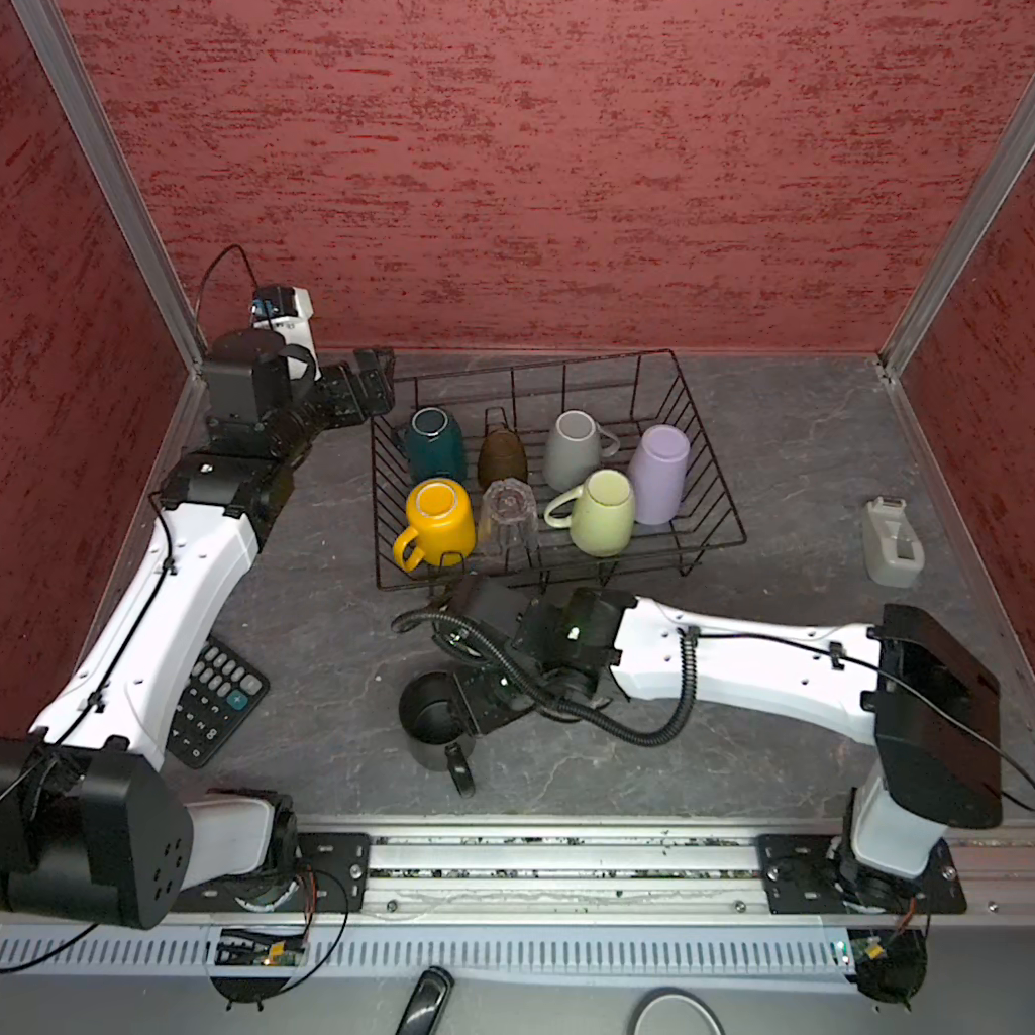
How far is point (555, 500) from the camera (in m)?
0.949
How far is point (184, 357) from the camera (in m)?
1.246
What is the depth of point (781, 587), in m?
0.977
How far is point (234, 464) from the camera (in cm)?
56.9
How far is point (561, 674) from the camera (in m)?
0.562
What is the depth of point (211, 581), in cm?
50.7
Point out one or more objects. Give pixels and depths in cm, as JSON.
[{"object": "teal green cup", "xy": [433, 442], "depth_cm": 95.1}]
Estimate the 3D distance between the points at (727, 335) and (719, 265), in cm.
16.9
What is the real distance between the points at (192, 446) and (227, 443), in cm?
60.2
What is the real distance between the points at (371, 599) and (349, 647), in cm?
6.7
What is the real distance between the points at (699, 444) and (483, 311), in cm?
42.6
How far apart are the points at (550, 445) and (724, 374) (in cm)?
39.4
